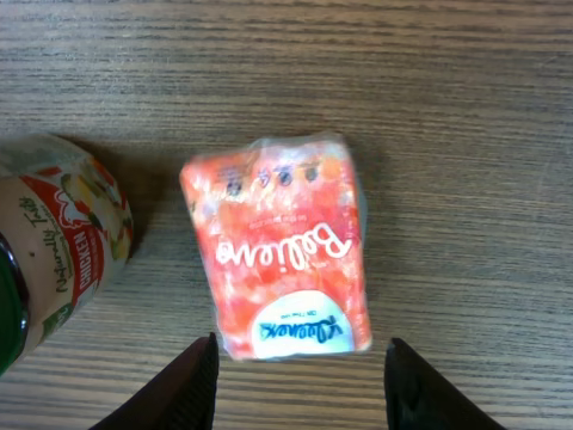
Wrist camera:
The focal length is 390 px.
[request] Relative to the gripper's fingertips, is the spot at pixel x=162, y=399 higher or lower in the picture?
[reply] lower
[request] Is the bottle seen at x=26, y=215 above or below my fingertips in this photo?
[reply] above
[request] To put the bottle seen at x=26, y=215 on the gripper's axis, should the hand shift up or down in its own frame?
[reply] up
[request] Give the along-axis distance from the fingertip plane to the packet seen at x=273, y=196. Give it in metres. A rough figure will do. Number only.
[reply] 0.02
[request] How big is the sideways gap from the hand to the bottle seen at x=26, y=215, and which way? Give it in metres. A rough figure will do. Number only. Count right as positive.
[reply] -0.07
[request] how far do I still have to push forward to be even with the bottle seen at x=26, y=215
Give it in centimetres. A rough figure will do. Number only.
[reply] 2
